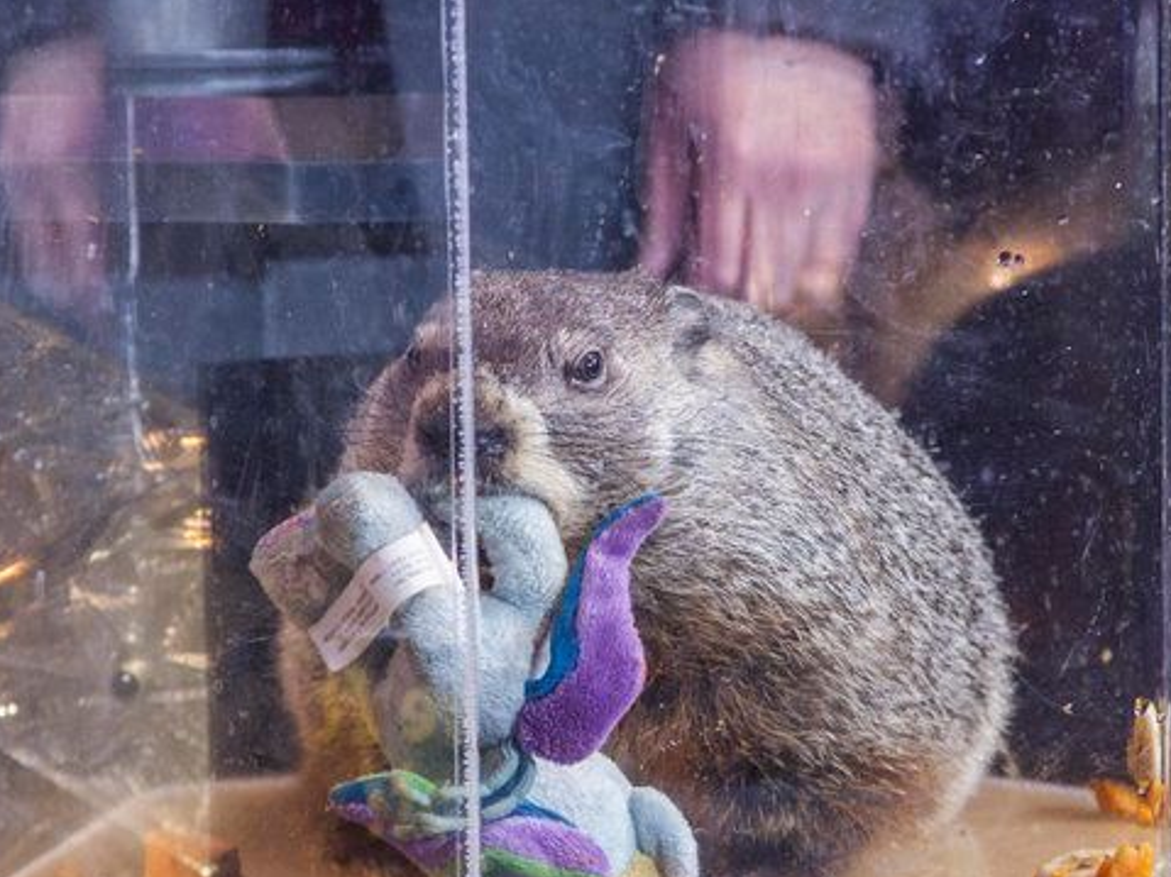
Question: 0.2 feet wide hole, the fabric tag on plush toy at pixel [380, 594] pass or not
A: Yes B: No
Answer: A

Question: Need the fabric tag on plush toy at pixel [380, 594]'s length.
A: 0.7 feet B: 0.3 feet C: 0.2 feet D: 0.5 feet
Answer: C

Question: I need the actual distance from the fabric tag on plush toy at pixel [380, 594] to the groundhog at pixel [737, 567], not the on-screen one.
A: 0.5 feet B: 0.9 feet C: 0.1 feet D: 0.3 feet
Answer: A

